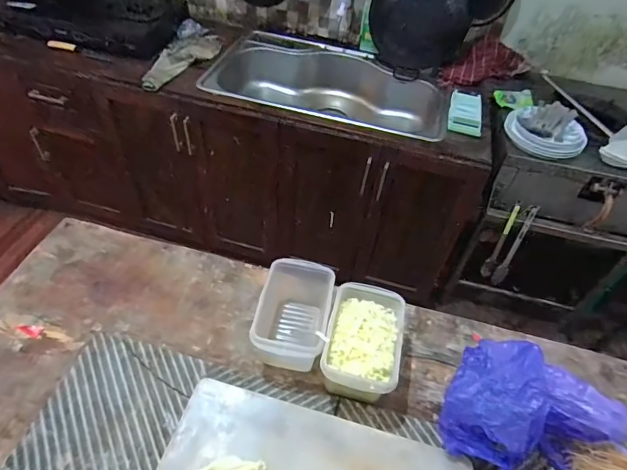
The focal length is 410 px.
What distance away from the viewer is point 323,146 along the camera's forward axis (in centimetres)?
140.1

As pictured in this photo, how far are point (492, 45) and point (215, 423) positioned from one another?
1469 millimetres

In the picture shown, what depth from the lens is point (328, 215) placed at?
1.52 meters

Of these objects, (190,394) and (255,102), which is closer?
(190,394)

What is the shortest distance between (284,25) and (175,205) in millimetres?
853

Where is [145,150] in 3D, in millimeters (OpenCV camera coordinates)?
(-624, -312, 1540)

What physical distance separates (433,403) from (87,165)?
196.4 centimetres

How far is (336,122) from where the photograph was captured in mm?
1377

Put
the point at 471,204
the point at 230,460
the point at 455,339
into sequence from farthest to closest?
the point at 471,204 > the point at 455,339 > the point at 230,460

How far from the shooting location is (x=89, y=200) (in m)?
2.05

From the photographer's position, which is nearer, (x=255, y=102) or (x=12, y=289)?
(x=12, y=289)

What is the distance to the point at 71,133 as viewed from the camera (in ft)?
5.98

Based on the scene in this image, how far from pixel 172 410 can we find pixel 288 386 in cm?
16.8

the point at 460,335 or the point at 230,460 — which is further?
the point at 460,335

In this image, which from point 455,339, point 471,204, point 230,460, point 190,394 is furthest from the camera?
point 471,204

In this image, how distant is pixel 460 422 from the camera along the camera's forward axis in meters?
0.54

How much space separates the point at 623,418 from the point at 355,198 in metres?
1.01

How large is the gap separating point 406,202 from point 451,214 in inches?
5.93

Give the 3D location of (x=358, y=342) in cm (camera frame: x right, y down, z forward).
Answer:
(6.5, 15.4, 59.5)

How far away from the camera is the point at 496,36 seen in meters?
1.42

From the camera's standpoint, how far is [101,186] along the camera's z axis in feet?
6.74

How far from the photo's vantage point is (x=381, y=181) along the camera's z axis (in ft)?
4.42

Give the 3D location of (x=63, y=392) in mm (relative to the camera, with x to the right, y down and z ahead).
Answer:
(-360, 226, 596)
